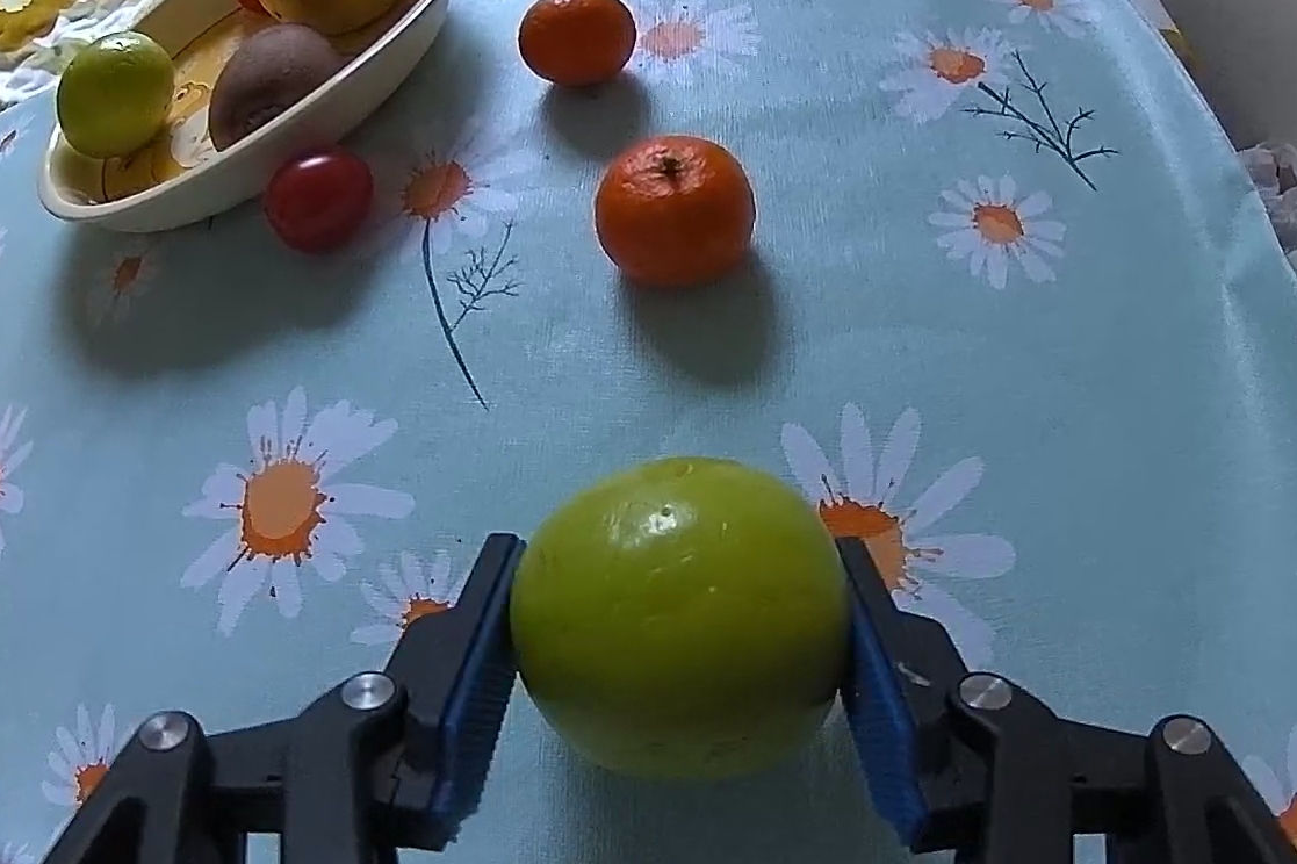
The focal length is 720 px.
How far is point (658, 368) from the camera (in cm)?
16.4
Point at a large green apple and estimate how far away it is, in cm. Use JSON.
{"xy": [683, 596], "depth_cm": 8.8}
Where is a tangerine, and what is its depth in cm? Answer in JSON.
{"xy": [677, 208], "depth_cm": 15.4}
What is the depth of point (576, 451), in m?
0.156
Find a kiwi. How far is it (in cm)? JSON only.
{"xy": [276, 66], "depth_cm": 18.0}
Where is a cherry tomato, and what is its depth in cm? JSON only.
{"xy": [316, 198], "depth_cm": 17.7}
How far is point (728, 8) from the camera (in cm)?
23.6
